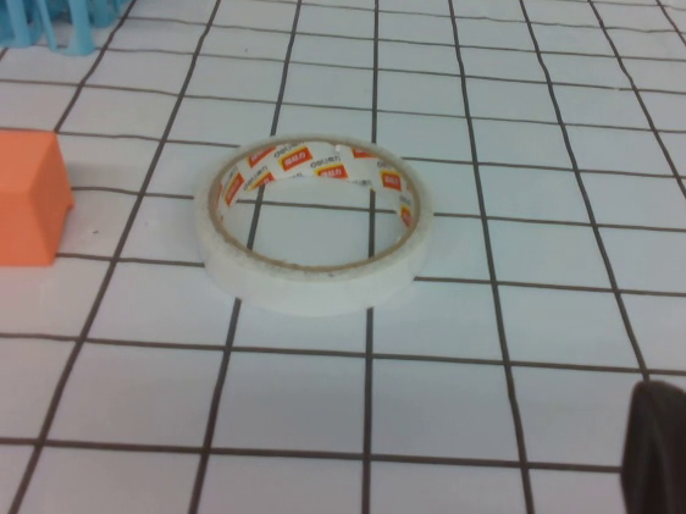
- width of the tape roll @ <275, 285>: 9 centimetres
- the orange block @ <37, 199> distance from the tape roll @ <275, 285>: 9 centimetres
